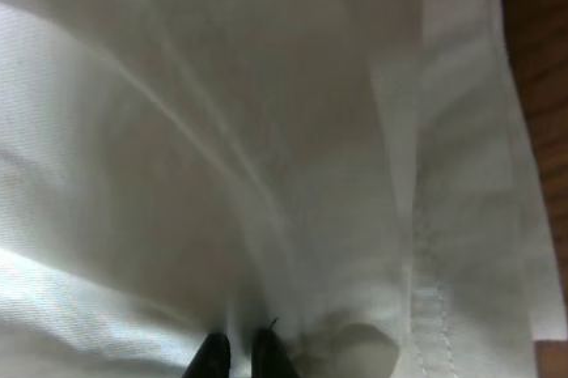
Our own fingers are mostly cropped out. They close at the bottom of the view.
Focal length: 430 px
(1) by how far is the white cloth at (130, 148) above or below the gripper axis in the wrist cam image
Solution: 0.048 m up.
(2) L/R offset to the white cloth at (130, 148) from the tips?
Solution: 0.021 m left.
(3) How far forward until the jaws are level with the white cloth at (130, 148)?
Solution: 0.008 m.
